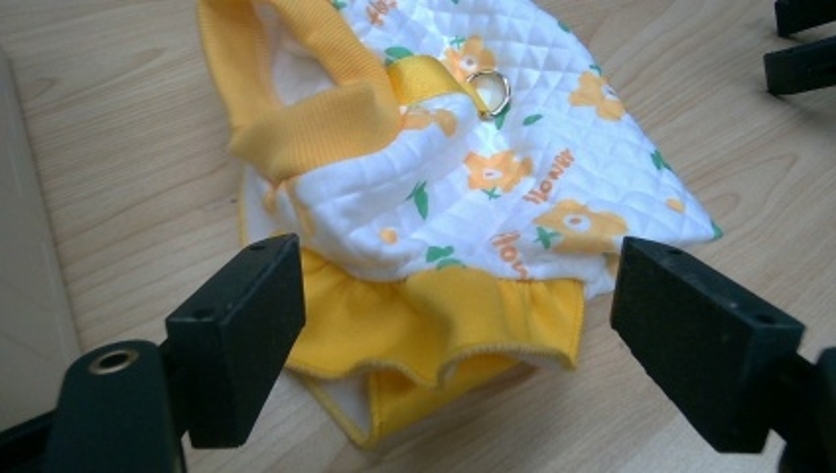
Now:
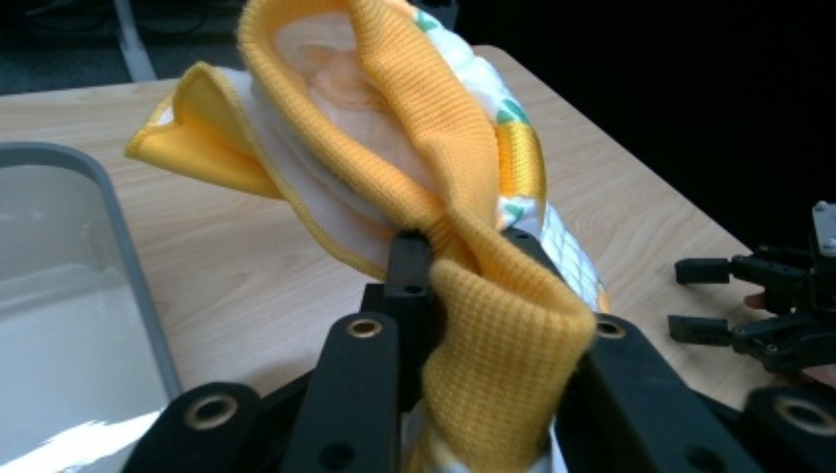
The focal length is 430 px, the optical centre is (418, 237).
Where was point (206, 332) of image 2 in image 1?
[99, 105]
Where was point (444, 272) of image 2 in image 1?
moved
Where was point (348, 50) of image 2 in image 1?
out of view
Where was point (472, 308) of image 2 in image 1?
moved
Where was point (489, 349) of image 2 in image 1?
moved
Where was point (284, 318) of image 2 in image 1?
[204, 88]
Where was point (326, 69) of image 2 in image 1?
out of view
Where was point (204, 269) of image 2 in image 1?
[106, 46]
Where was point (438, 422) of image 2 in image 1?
moved
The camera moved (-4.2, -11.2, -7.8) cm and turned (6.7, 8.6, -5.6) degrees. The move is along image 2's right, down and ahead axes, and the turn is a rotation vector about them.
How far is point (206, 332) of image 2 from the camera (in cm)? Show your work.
In image 1: (99, 105)
Lens distortion: small
Without the rotation = (99, 105) rotated by (-6.7, -8.6, 5.6) degrees = (14, 108)
Parallax in y = 108 - 332 = -224 px
Pixels from centre = 108 - 237 = -129 px
Depth = (focal length * move down - pixels from centre * move ahead) / parallax = (430 * (-11.2) - (-129) * (-7.8)) / (-224) = (-4816 - 1006.2) / (-224) = -5822.2 / (-224) = 26.0 cm
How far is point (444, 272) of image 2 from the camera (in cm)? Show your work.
In image 1: it moved, so can't triangulate
Estimated depth ≈ 8.0 cm
